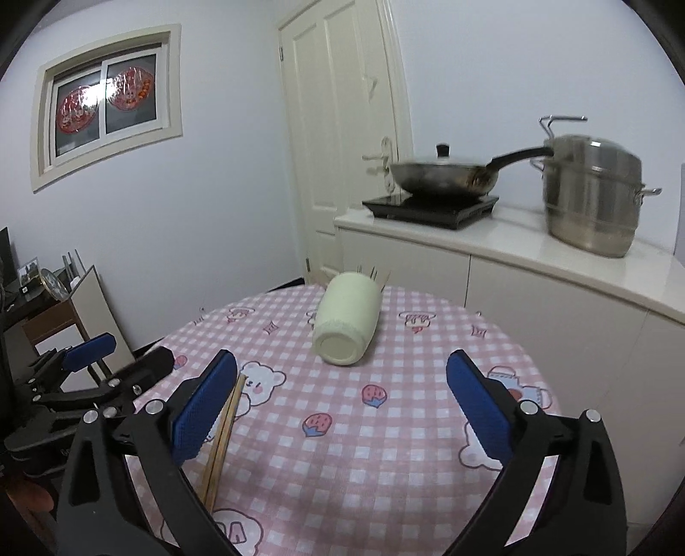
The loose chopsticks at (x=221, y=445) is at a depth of 7.8 inches.
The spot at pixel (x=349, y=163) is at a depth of 48.3 inches.
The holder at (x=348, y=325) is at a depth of 10.7 inches.
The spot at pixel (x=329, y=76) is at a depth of 42.5 inches.
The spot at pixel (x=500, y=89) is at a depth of 22.9 inches.
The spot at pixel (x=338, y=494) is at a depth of 6.1 inches.
